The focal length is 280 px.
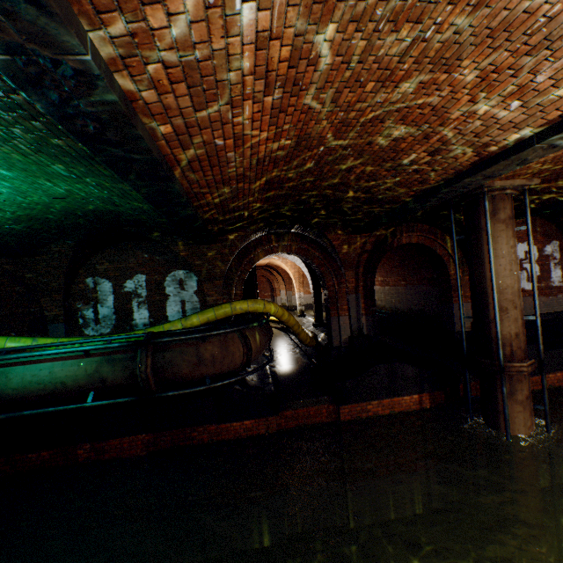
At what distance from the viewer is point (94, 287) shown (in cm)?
938

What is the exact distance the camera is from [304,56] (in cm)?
232

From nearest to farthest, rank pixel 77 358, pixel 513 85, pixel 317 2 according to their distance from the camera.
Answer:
pixel 317 2, pixel 513 85, pixel 77 358

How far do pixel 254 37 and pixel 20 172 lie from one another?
3947mm

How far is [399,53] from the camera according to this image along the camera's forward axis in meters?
2.43

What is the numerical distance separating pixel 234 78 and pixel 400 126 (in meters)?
2.29

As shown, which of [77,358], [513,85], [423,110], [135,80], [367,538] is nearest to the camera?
[135,80]

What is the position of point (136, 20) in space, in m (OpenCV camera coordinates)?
(-0.85, -1.53, 1.65)

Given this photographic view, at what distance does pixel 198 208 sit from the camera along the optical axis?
5.35m

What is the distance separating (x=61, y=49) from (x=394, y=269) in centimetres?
1655

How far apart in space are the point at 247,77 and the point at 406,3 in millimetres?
1259

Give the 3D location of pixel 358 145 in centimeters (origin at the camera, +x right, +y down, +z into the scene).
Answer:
(111, -196, 406)

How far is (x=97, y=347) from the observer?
17.6 ft

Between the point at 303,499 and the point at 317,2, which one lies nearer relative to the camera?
the point at 317,2

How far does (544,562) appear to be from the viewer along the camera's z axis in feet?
22.0

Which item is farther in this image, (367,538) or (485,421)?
(367,538)

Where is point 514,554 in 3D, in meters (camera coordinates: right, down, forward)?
(5.61, 6.58, 6.78)

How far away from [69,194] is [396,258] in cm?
1447

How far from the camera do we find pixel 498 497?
6.98 meters

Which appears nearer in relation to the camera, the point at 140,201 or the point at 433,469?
the point at 140,201

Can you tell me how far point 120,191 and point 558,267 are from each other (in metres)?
15.8

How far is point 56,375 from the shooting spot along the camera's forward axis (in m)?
5.36

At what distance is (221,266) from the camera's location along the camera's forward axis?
9.43 meters
